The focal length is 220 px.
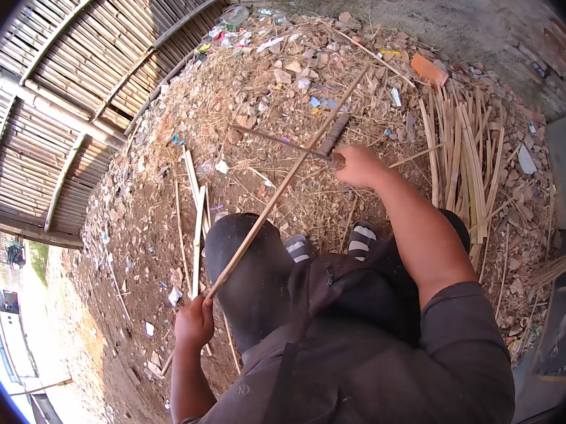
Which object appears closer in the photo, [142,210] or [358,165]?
[358,165]

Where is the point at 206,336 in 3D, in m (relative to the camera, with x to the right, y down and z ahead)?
(-0.157, 0.252, 0.369)

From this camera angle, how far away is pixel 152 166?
3.631 ft

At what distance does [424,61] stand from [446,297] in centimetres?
106.4

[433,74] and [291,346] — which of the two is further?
[433,74]

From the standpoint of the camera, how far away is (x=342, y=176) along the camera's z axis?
0.426m

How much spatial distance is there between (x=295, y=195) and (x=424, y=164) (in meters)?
0.554

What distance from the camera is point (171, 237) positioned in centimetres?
99.7

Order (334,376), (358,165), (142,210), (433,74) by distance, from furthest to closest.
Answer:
(142,210)
(433,74)
(358,165)
(334,376)

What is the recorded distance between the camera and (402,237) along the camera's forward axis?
31.9 centimetres

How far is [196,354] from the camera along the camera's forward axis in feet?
1.125

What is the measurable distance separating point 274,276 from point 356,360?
0.237 metres

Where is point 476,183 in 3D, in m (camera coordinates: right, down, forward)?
(0.731, -0.106, 0.575)

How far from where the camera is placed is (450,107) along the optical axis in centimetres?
64.4

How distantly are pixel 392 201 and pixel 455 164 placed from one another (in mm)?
544

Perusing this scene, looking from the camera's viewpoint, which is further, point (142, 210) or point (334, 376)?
point (142, 210)

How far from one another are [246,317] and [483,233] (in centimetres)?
81.2

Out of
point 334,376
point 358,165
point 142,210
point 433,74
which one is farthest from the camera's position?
point 142,210

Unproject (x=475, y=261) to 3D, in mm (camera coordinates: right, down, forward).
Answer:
(700, 185, 546)

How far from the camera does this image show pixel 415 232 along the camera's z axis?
0.293 meters

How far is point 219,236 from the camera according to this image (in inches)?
17.70

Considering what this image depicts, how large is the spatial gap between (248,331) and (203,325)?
0.322 ft

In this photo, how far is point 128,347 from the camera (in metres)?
0.942
